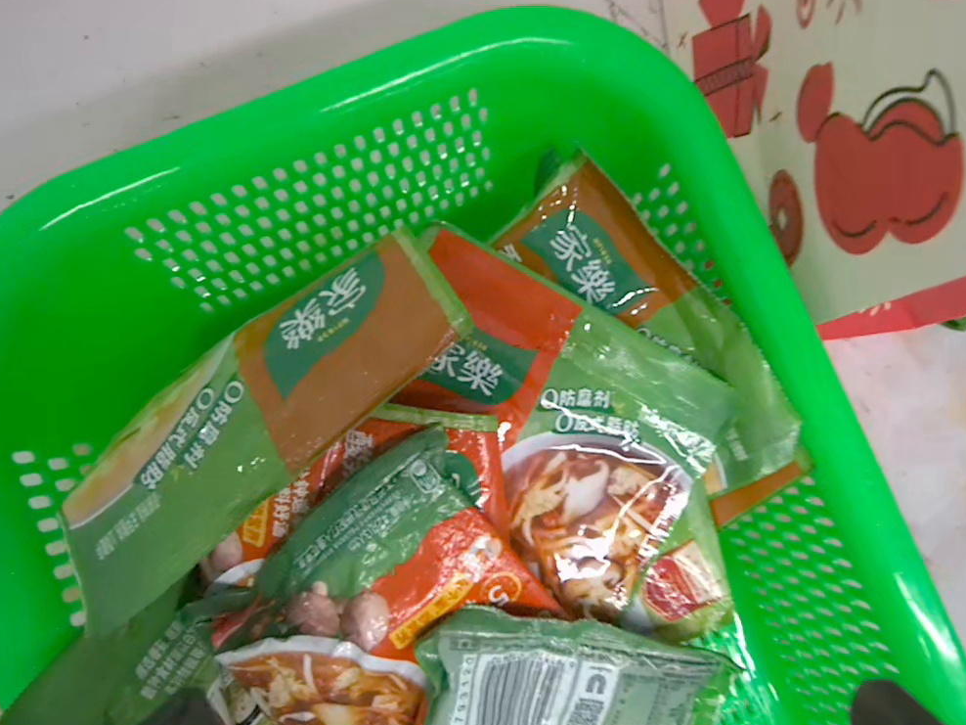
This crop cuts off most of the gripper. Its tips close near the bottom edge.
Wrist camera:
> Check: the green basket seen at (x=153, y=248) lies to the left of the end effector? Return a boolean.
True
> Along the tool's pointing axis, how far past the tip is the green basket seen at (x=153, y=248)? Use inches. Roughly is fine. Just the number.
6
